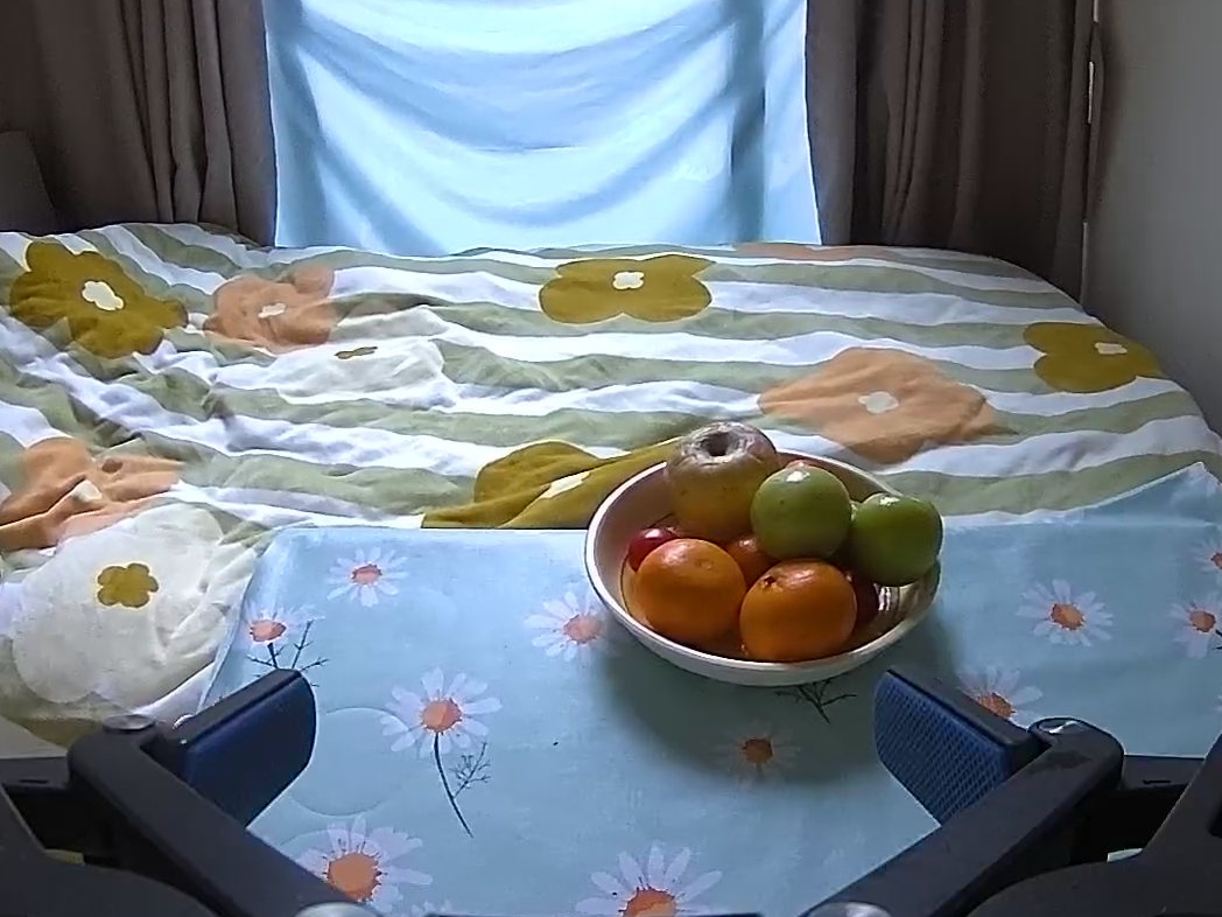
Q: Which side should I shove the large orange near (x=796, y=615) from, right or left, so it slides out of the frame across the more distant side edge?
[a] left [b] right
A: [b] right
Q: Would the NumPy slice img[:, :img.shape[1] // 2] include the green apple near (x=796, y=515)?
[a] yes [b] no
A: [b] no
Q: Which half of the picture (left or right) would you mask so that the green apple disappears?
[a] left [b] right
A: [b] right
